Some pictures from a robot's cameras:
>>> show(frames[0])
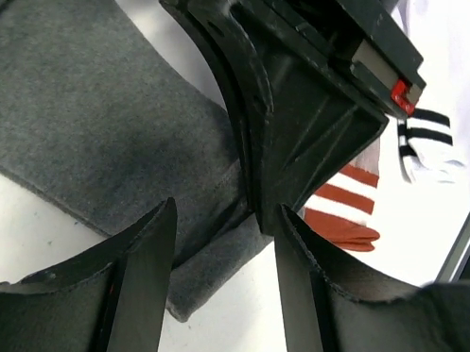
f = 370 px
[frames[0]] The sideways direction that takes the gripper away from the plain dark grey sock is right.
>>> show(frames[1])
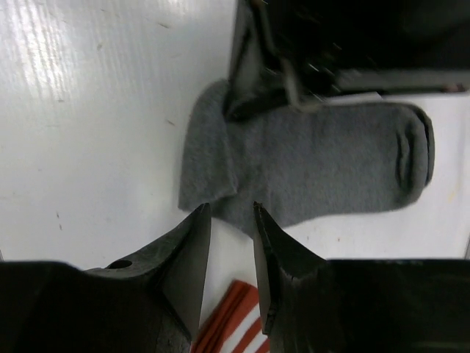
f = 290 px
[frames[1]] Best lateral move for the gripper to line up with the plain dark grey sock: right.
